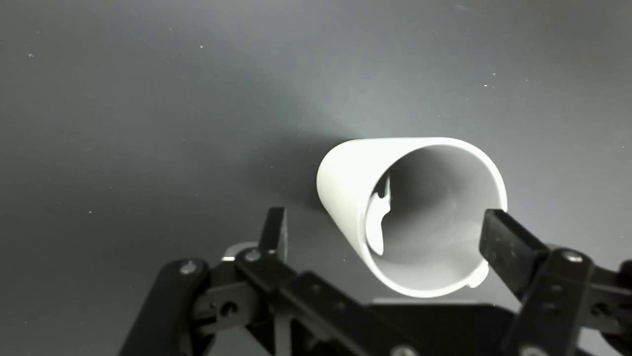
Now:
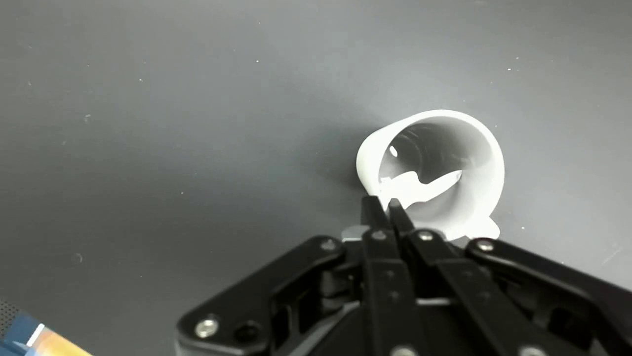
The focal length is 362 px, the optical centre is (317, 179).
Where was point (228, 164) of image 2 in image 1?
[157, 174]
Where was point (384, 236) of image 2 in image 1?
on the gripper
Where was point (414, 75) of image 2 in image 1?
[390, 84]
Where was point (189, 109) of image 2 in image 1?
[106, 99]
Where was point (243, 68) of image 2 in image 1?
[183, 53]
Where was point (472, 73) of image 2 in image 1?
[450, 89]
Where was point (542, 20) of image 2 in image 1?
[522, 39]
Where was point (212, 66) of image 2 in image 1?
[141, 46]
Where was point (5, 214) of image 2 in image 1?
out of view
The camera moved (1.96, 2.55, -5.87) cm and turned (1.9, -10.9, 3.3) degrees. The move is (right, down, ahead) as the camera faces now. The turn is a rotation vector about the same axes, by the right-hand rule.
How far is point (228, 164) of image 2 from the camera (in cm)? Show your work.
In image 1: (157, 174)
Lens distortion: small
With the camera's turn undone = (157, 174) rotated by (-1.9, 10.9, -3.3) degrees = (234, 193)
Disparity in y = 193 − 164 = 29 px
Pixels from centre = 193 − 179 = 14 px
Depth = (focal length × move down − pixels from centre × move ahead) ÷ disparity = (362 × 2.55 − 14 × (-5.87)) ÷ 29 = (923.1 − (-82.18)) ÷ 29 = 1005.28 ÷ 29 = 34.7 cm
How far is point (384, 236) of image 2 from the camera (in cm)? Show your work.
In image 1: it moves with the camera, so can't triangulate
Estimated depth ≈ 12.7 cm
